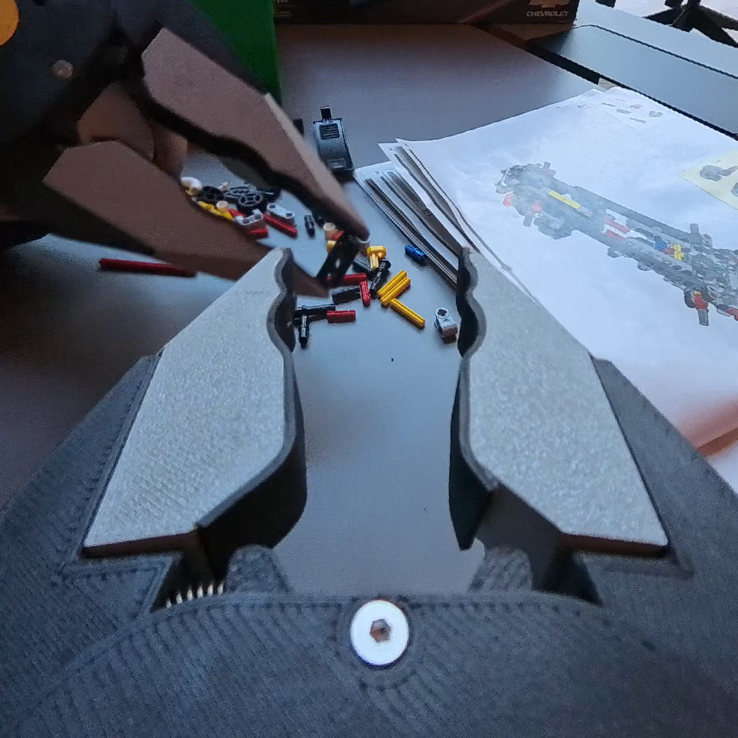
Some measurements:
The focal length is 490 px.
point (558, 399) camera distance:
8.5 centimeters
point (182, 427) camera distance:
8.0 centimeters
point (665, 494) camera distance:
7.1 centimeters
